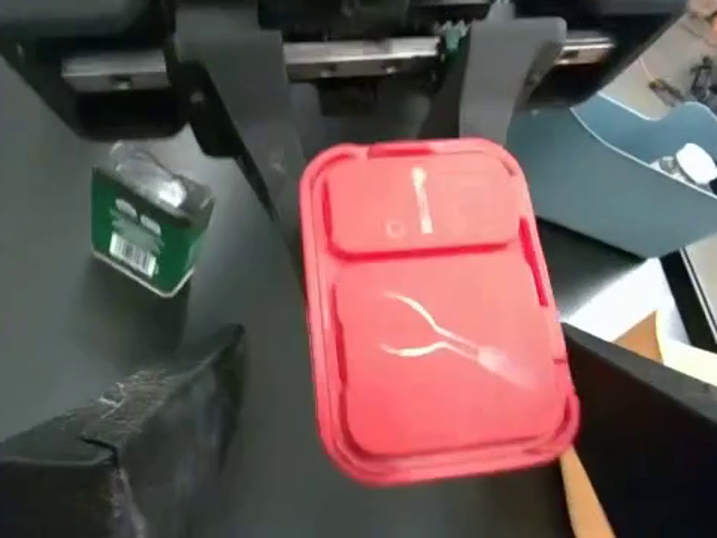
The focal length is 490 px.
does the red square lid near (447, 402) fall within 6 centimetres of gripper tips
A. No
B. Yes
B.
